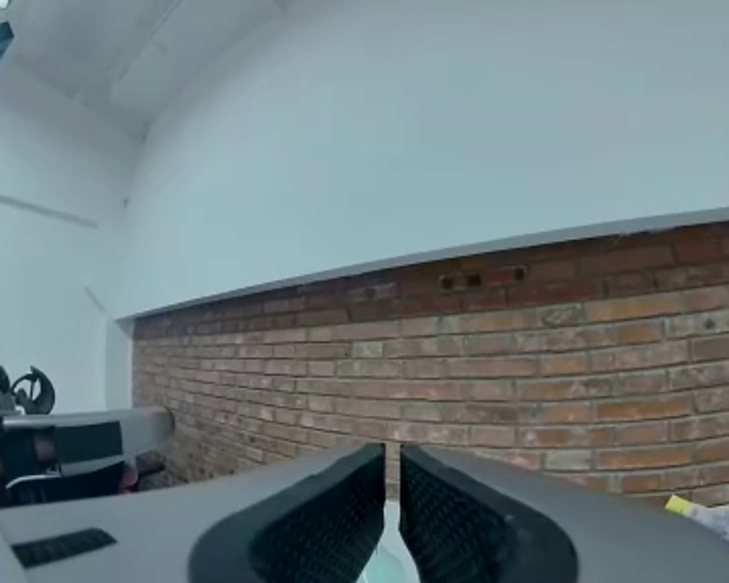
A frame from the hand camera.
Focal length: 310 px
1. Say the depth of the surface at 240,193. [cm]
117.6cm.
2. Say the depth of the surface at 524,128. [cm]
61.8cm.
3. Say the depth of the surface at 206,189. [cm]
135.7cm.
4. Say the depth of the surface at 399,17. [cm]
90.4cm.
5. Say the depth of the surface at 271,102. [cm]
120.3cm.
